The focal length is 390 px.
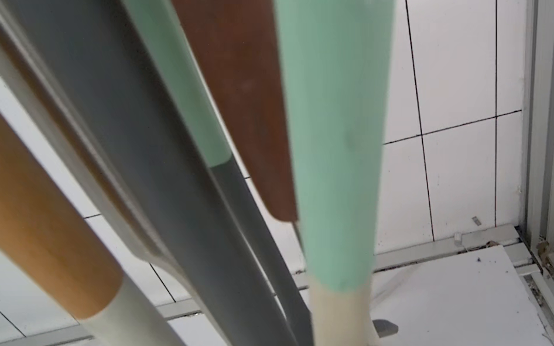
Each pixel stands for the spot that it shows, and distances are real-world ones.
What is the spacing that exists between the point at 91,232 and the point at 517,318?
380 mm

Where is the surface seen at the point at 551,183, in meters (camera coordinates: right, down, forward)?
(0.290, 0.011, 0.375)

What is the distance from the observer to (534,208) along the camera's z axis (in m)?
0.40

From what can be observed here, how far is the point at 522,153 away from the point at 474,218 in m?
0.09

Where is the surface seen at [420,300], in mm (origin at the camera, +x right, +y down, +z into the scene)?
(151, 124, 398)

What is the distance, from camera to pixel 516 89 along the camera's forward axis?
0.35 metres

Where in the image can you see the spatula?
(335, 71)

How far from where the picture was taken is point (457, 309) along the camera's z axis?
1.235 feet

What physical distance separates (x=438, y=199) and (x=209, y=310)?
1.242 ft

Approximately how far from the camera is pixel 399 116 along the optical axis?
1.227 feet

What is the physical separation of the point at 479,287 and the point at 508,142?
0.473 feet

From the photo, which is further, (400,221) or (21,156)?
(400,221)

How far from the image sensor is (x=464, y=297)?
0.38m

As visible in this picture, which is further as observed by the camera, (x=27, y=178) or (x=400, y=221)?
(x=400, y=221)

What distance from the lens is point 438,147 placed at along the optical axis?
390 mm

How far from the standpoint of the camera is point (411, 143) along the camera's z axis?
39.0 cm

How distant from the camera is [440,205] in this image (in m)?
0.43

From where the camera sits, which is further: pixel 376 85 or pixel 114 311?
pixel 114 311
